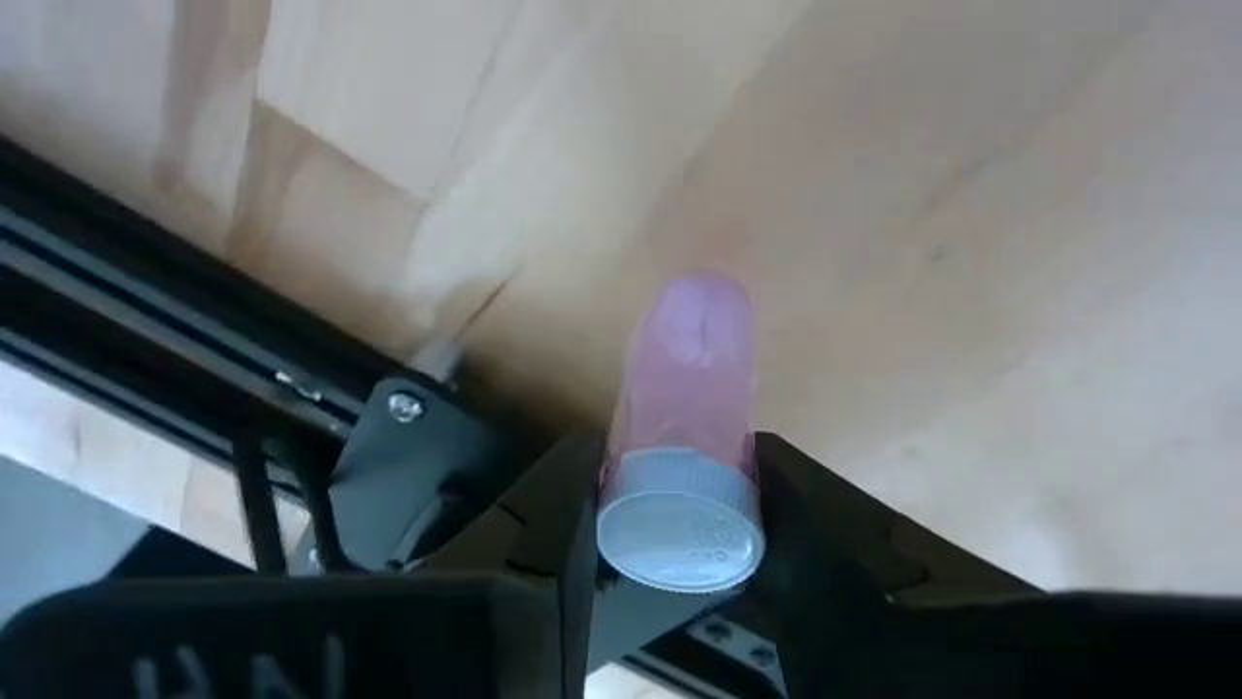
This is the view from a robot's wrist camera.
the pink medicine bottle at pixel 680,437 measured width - 2 cm
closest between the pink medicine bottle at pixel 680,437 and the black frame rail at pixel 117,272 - the pink medicine bottle
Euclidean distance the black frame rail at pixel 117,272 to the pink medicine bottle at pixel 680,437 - 17 cm
